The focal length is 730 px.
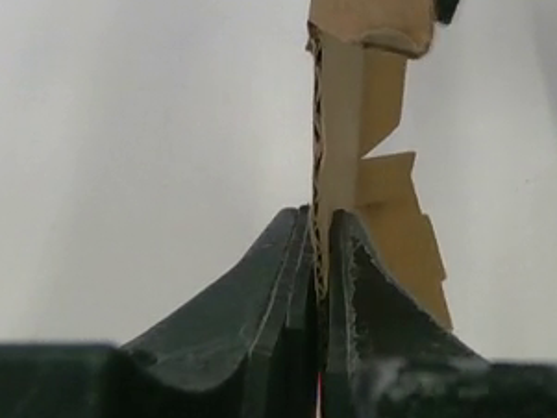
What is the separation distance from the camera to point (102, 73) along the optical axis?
1.846ft

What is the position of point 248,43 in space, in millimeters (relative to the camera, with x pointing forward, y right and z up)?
(589, -24, 136)

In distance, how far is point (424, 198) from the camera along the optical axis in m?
0.530

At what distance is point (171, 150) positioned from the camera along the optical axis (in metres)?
0.535

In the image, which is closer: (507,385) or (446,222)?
(507,385)

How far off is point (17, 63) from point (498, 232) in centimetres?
38.3

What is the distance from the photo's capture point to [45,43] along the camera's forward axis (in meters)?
0.573

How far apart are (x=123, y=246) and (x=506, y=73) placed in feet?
1.121

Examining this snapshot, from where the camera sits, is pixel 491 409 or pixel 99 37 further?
pixel 99 37

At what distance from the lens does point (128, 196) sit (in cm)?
51.4

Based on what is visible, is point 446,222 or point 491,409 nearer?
point 491,409

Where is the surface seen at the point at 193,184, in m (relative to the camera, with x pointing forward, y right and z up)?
(0.522, -0.059, 0.019)

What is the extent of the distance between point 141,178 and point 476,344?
0.257 meters

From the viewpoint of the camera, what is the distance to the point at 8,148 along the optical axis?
0.525m

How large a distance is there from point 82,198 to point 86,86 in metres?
0.098

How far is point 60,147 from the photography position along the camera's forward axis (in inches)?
20.82

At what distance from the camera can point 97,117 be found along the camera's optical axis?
21.39 inches

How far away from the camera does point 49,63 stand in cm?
56.4

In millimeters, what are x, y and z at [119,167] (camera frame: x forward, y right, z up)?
(525, -112, 30)

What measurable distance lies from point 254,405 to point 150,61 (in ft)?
1.763

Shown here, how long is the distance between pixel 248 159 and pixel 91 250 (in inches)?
4.96

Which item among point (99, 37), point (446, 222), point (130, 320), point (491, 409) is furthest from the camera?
point (99, 37)

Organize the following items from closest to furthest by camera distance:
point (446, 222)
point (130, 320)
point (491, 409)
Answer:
1. point (491, 409)
2. point (130, 320)
3. point (446, 222)
